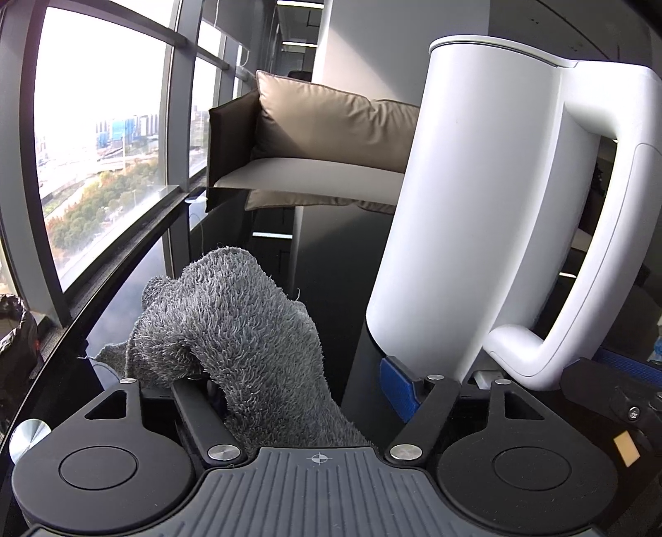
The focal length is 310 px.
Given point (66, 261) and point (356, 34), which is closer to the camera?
point (66, 261)

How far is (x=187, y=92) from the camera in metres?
1.804

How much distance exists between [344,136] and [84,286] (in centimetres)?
132.5

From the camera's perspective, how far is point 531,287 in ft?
0.482

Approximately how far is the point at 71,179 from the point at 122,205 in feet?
1.798

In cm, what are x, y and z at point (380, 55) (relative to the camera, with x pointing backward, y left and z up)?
(-136.5, -35.2, 135.1)

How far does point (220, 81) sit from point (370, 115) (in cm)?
280.7

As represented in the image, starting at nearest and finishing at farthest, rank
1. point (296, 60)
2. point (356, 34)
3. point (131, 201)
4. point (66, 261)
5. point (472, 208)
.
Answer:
point (472, 208), point (66, 261), point (356, 34), point (131, 201), point (296, 60)

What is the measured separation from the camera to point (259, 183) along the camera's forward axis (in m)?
0.842

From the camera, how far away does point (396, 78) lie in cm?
143.6

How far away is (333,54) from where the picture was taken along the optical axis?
1.363 metres

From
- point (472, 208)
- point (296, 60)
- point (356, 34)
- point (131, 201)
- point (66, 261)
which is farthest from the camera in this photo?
point (296, 60)

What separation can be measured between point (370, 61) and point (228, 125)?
1.100 metres

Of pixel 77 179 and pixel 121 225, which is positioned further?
pixel 121 225

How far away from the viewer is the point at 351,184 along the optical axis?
3.147ft

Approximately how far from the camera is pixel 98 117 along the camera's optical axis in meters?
1.058

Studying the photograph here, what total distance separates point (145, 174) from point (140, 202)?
209mm

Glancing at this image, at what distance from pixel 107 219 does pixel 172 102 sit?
1.130 m

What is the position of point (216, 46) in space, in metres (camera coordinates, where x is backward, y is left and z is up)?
(-2.531, 1.169, 2.781)

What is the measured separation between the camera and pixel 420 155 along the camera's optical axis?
7.01 inches

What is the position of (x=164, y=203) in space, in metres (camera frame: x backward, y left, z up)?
(-1.939, 1.101, 0.627)

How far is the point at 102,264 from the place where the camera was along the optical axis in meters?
1.183
